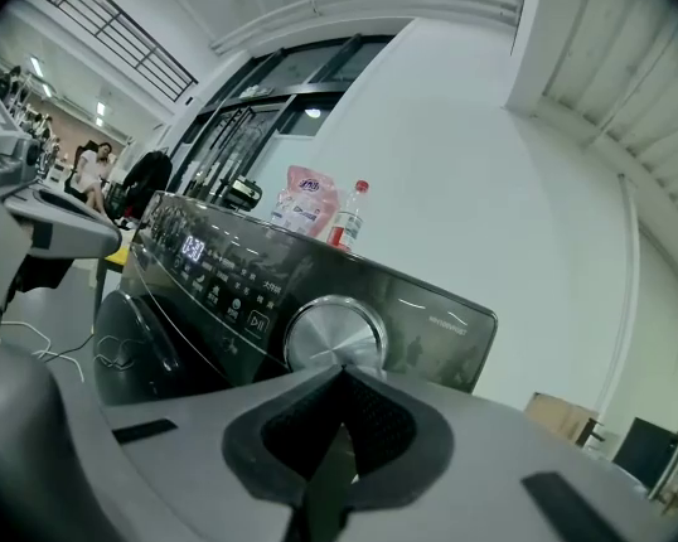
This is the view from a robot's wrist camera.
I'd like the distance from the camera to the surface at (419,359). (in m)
~0.112 m

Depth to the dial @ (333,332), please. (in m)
~0.122 m

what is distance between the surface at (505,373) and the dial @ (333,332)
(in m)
~1.000 m

